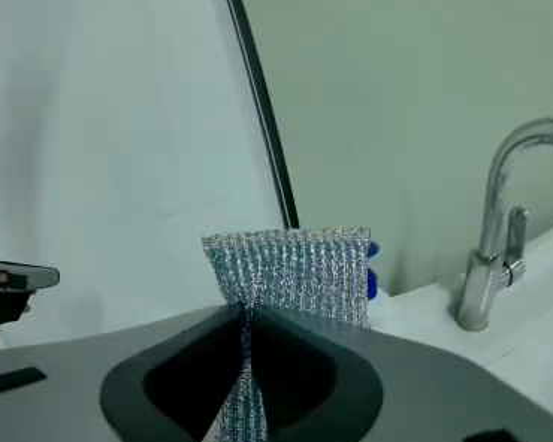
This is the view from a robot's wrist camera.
Depth estimate for the surface at (407, 23), please. Use cm.
About 28.3 centimetres

camera distance: the surface at (70, 23) less than the surface at (245, 274)? Yes or no?
No

i need the depth for the surface at (377, 214)
Use cm.
About 38.7 centimetres

What distance is the surface at (166, 317) from the camera at, in cm?
About 34.3 centimetres

Tell me how far into the scene the surface at (319, 281) sits, measured from the camera. Use cm.
About 11.4 centimetres

